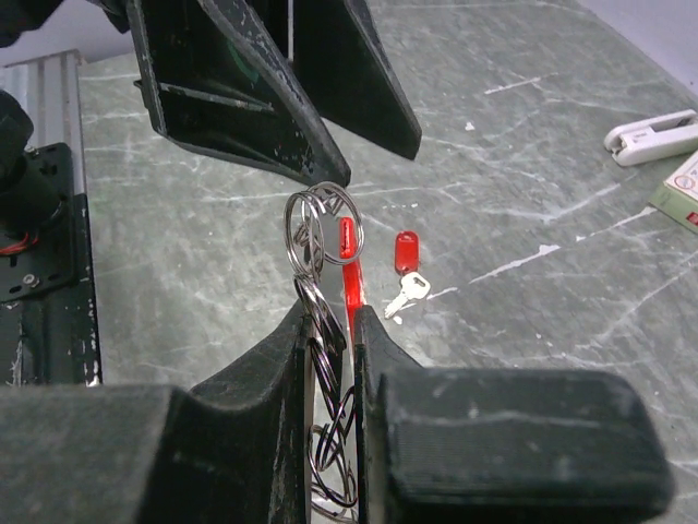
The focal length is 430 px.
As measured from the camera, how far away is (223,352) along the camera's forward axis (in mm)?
370

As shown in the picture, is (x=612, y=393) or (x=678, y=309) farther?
(x=678, y=309)

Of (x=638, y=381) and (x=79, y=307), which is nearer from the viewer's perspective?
(x=638, y=381)

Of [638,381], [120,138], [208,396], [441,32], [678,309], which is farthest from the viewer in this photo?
[441,32]

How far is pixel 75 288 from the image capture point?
15.94 inches

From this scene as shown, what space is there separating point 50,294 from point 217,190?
0.612 ft

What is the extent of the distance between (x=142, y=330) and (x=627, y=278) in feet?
1.464

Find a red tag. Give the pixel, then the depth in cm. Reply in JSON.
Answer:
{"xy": [406, 254], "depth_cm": 41.0}

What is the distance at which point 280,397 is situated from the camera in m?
0.071

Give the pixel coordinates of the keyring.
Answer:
(317, 229)

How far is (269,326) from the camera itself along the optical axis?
0.381m

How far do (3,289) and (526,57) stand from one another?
0.653m

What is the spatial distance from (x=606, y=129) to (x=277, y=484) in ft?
1.821

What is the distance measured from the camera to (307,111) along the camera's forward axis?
14.5 cm

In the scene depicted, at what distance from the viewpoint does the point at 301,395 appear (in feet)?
0.296

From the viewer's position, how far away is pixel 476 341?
368 millimetres

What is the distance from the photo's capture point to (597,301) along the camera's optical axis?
1.256 feet

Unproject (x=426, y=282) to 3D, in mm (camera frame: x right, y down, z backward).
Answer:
(65, 21, -397)

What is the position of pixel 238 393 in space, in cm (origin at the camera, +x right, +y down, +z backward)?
(-2.0, 2.3, -7.2)
